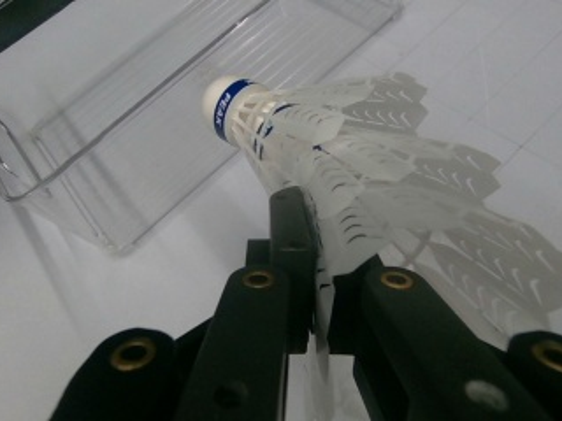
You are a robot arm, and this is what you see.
I want to know how far the shuttlecock at (x=343, y=167) is from the camera.
A. 0.03 m B. 0.05 m C. 0.07 m D. 0.11 m
D
Camera-to-spot at (x=237, y=367) range?
A. 0.05 m B. 0.09 m
A
Next: the spot at (x=25, y=171) or the spot at (x=141, y=318), which is closer to the camera?
A. the spot at (x=141, y=318) B. the spot at (x=25, y=171)
A
